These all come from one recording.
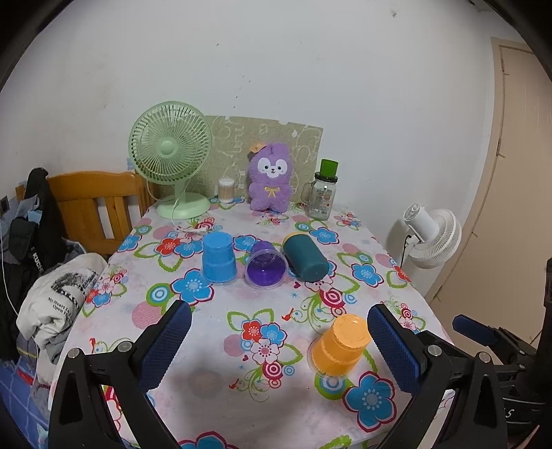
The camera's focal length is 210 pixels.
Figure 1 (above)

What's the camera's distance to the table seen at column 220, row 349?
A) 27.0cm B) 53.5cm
A
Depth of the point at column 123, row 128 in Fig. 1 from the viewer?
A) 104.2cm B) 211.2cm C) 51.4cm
C
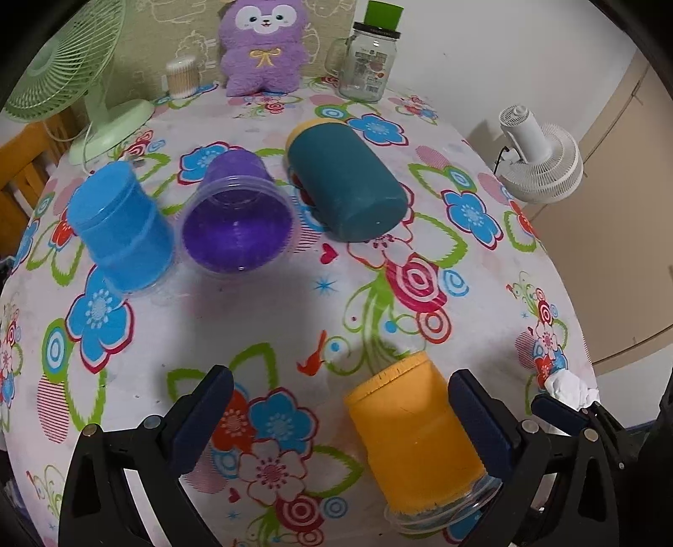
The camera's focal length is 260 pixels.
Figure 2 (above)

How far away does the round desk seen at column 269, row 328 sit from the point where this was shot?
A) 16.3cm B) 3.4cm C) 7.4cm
A
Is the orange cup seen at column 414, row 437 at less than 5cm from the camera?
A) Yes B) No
B
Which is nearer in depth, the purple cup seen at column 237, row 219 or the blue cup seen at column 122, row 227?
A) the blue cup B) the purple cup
A
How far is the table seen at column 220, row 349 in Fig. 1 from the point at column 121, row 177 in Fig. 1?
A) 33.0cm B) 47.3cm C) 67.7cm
C
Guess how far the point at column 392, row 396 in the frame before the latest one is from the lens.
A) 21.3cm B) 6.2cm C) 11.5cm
A
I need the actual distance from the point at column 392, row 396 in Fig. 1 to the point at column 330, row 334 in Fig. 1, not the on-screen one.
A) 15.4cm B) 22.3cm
A
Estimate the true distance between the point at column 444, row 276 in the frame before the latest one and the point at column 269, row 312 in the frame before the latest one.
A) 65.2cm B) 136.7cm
B
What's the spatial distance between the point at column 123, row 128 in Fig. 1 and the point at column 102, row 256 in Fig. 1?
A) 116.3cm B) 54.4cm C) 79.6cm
B
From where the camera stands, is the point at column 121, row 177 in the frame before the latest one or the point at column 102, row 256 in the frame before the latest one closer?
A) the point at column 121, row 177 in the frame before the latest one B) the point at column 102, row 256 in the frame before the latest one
A
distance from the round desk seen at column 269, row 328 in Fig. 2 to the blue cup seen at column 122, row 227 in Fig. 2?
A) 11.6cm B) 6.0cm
A
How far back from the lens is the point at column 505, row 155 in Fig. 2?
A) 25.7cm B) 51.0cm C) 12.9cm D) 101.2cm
B
